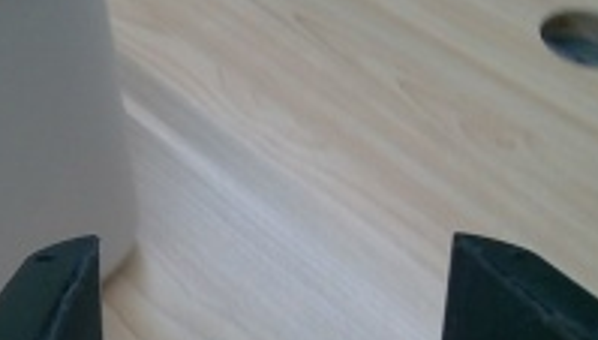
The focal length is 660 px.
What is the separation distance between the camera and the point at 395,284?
0.894 ft

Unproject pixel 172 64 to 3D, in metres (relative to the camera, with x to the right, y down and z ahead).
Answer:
(-0.068, -0.056, 0.351)

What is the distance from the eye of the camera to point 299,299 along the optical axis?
26.4 cm

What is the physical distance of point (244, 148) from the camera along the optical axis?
0.32 m

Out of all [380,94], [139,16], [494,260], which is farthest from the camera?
[139,16]

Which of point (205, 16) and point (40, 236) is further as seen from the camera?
point (205, 16)

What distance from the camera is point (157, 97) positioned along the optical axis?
0.34 m

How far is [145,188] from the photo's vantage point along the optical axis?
296 millimetres

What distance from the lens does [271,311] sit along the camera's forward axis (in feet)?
0.85

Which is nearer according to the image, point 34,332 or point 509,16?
point 34,332

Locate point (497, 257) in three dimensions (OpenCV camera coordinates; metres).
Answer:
(0.027, 0.012, 0.093)

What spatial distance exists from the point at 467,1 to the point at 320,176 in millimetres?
161

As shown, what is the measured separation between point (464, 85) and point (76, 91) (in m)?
0.23

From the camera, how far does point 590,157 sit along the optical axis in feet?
1.07

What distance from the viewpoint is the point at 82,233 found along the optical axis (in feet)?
0.73

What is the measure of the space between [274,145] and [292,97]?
3.5cm

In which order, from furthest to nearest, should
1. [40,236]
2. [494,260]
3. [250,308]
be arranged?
[250,308] → [40,236] → [494,260]

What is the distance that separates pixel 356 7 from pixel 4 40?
0.27m

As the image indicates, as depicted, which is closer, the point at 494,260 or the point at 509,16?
the point at 494,260

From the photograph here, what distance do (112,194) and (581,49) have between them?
0.28m

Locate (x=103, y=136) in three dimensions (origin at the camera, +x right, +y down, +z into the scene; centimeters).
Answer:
(-6.2, -1.1, 20.4)

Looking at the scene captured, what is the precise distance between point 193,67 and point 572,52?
0.670 feet

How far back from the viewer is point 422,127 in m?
0.33
